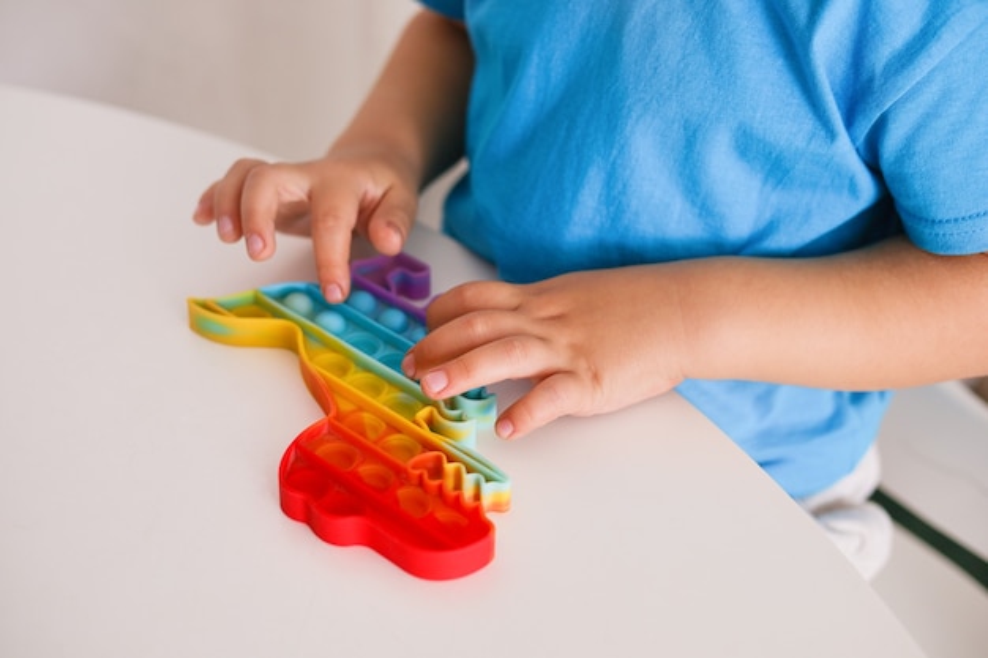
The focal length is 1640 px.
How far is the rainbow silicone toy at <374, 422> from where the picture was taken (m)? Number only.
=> 0.614
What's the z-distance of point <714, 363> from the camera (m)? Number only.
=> 0.651
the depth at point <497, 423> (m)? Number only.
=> 0.606
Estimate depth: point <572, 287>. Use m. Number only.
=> 0.656
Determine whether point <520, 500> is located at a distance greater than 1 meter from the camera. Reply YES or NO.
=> NO.
